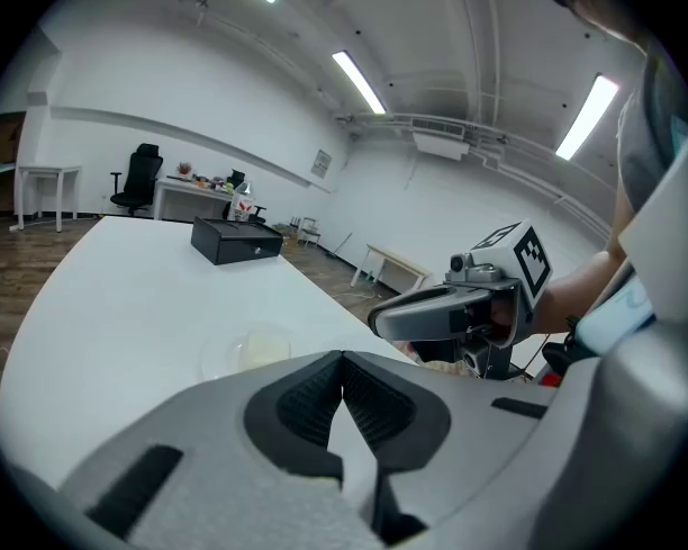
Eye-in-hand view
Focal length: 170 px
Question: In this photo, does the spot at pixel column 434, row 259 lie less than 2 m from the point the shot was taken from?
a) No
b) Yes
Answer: a)

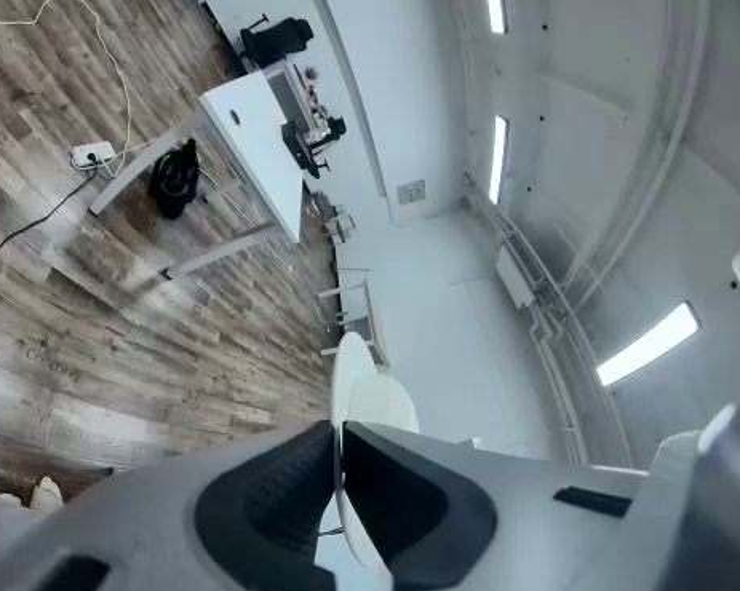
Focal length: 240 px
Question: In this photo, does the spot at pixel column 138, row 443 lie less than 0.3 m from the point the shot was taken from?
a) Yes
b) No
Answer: b)

